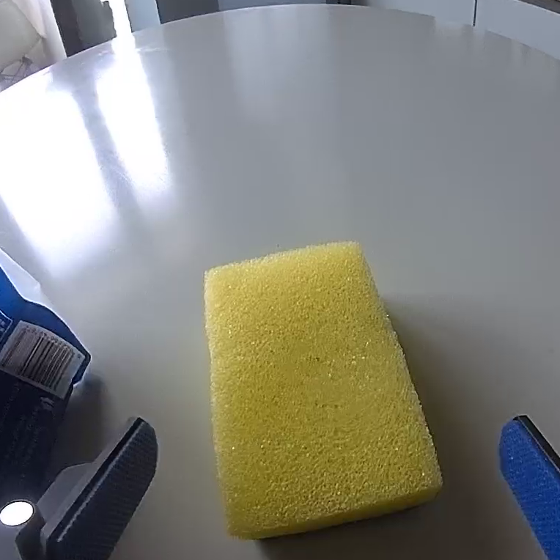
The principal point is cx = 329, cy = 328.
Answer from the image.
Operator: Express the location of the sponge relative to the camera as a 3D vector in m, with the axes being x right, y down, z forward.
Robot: (-0.003, 0.024, 0.125)
